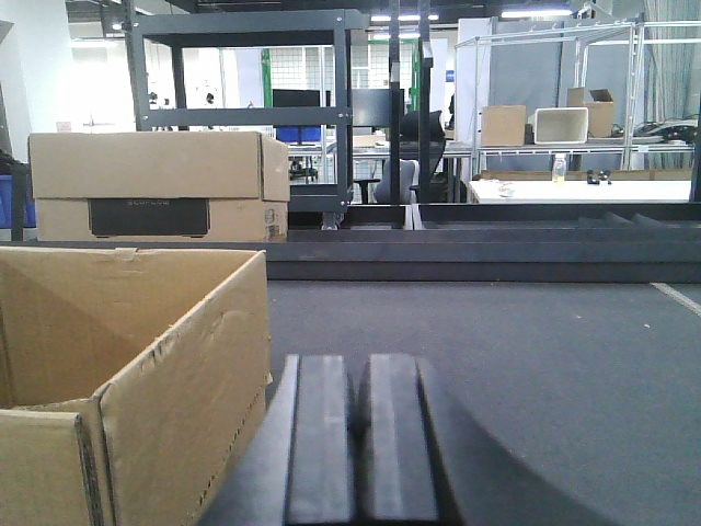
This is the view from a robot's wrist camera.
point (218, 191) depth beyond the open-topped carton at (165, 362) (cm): 77.8
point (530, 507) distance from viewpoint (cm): 6.4
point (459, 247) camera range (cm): 99.9
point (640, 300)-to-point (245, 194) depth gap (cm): 16.3
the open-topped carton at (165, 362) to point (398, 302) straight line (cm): 62.9
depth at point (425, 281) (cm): 102.9
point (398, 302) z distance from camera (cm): 92.6
